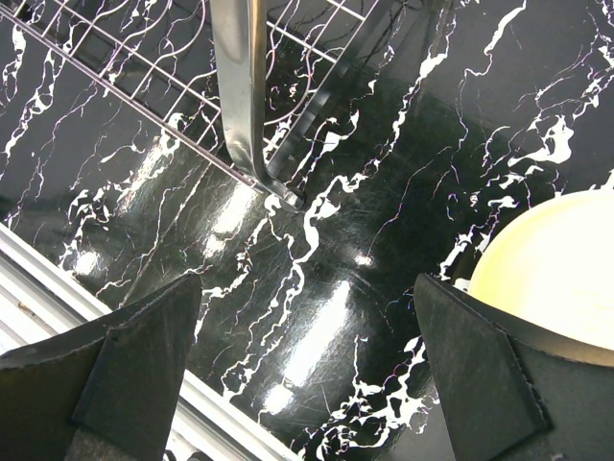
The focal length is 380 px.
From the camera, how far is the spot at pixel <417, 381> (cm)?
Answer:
About 32.1cm from the camera.
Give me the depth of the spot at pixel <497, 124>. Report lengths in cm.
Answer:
That's 31.9cm.
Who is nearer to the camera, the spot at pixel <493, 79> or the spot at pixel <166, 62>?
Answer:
The spot at pixel <493, 79>, by the look of it.
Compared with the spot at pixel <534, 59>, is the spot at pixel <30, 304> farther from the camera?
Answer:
Yes.
